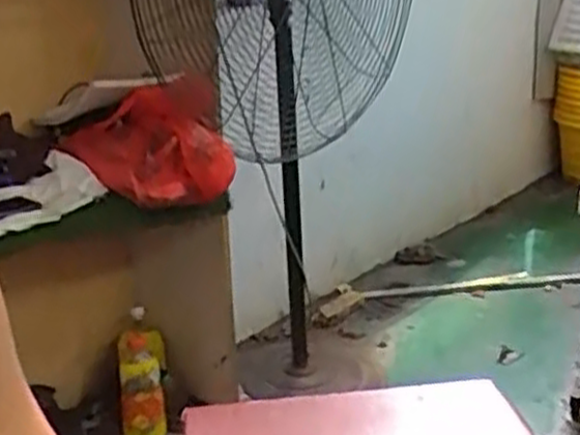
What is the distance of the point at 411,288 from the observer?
2.662 m

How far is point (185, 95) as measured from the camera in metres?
1.470

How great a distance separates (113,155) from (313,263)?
1377mm

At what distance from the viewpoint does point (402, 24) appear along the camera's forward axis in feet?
6.015

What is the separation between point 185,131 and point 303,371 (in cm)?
83.7

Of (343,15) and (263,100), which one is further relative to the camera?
(343,15)

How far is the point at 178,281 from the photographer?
5.924 ft

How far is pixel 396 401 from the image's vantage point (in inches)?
38.07

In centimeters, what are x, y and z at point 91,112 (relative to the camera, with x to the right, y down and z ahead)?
(-38.6, -20.5, 161.7)

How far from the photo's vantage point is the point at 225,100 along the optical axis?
163.6 cm

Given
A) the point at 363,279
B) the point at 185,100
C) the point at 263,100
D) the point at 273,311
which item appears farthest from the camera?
the point at 363,279

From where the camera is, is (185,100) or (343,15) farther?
(343,15)

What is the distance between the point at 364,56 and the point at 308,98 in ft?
0.676

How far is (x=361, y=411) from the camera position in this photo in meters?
0.916

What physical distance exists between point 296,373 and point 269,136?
663 mm

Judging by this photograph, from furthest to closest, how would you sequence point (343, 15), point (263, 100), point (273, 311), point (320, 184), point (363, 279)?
point (363, 279) > point (320, 184) > point (273, 311) > point (343, 15) > point (263, 100)

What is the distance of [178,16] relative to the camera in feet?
5.070

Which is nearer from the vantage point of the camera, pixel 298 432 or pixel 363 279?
pixel 298 432

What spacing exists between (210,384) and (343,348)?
20.32 inches

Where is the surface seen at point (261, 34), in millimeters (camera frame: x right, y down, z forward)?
(-56, -359, 1620)

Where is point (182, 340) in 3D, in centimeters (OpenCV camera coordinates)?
(-23.8, 27.2, 183.6)

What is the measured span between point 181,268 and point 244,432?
35.99 inches

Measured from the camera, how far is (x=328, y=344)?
2233 millimetres
